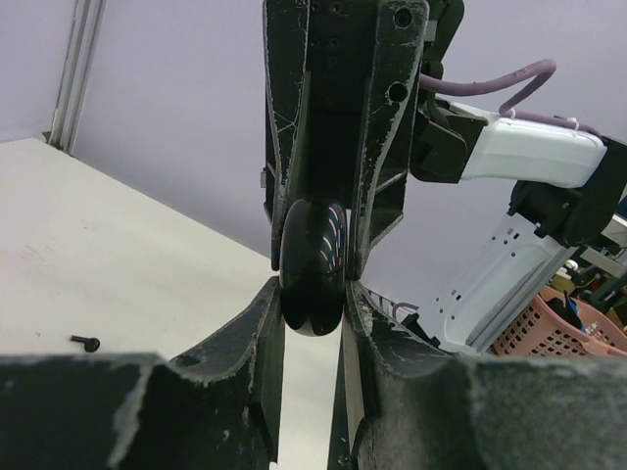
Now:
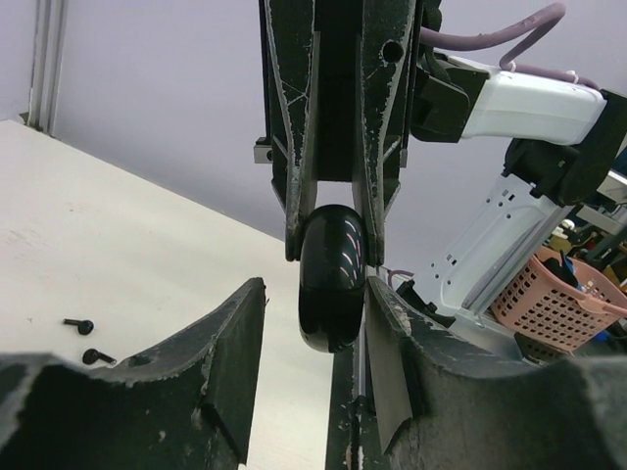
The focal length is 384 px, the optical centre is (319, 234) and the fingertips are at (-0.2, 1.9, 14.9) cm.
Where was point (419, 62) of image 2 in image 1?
[421, 107]
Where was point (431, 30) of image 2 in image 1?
[431, 78]
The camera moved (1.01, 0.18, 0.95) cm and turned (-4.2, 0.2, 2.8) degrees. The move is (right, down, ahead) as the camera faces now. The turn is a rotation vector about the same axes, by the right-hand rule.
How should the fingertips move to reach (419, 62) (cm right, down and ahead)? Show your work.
Match in image 1: (421, 107)
Lens distortion: small
Corrected for the turn = (421, 107) rotated by (4.2, -0.2, -2.8) degrees = (415, 70)
Disparity in y = 70 - 62 = 8 px, too small to triangulate
Estimated depth ~ 25.4 cm
Right of the camera = (x - centre x) * depth / focal length = (419 - 319) * 25.4 / 384 = 6.6 cm
Down from the camera = (y - centre y) * depth / focal length = (62 - 234) * 25.4 / 384 = -11.4 cm
Offset = (right, down, depth) - fingertips = (6.6, -11.4, 25.4) - (-0.2, 1.9, 14.9) = (6.8, -13.3, 10.5) cm
Would the fingertips close on that exact spot? no
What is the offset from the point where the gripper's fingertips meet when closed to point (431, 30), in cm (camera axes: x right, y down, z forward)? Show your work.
Match in image 1: (431, 78)
Lens distortion: small
Corrected for the turn = (431, 78) rotated by (4.2, -0.2, -2.8) degrees = (425, 39)
Disparity in y = 39 - 30 = 9 px, too small to triangulate
Estimated depth ~ 24.5 cm
Right of the camera ~ 7.2 cm
Down from the camera ~ -13.2 cm
Offset = (right, down, depth) - fingertips = (7.2, -13.2, 24.5) - (-0.2, 1.9, 14.9) = (7.4, -15.1, 9.6) cm
Would the fingertips close on that exact spot? no
